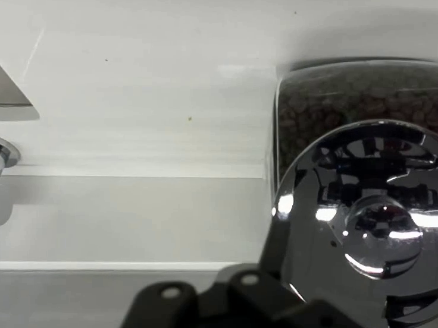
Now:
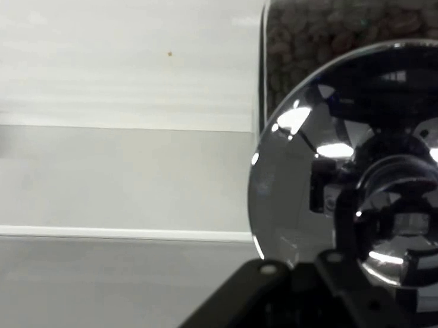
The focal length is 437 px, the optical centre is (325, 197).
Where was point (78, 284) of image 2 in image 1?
[107, 311]
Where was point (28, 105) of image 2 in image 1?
[64, 159]
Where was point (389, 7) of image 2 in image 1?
[364, 95]
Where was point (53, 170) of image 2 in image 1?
[83, 214]
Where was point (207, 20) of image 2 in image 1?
[223, 94]
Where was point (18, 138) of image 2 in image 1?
[52, 187]
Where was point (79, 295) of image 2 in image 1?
[108, 320]
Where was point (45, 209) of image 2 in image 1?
[77, 247]
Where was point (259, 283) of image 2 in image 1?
on the gripper
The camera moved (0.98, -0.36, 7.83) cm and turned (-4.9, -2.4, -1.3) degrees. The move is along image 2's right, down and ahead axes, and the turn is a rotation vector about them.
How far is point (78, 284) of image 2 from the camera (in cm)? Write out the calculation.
Match in image 1: (107, 311)
Lens distortion: small
With the camera's turn undone = (107, 311) rotated by (4.9, 2.4, 1.3) degrees = (131, 266)
Disparity in x = 131 - 78 = 53 px
Pixels from centre = 131 - 325 = -194 px
Depth = (focal length * move right - pixels from centre * move ahead) / disparity = (437 * 0.98 - (-194) * 7.83) / 53 = (428.26 - (-1519.02)) / 53 = 1947.28 / 53 = 36.7 cm
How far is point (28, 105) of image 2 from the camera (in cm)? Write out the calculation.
Match in image 1: (64, 159)
Lens distortion: small
With the camera's turn undone = (64, 159) rotated by (4.9, 2.4, 1.3) degrees = (87, 117)
Disparity in x = 87 - 28 = 59 px
Pixels from centre = 87 - 325 = -238 px
Depth = (focal length * move right - pixels from centre * move ahead) / disparity = (437 * 0.98 - (-238) * 7.83) / 59 = (428.26 - (-1863.54)) / 59 = 2291.8 / 59 = 38.8 cm
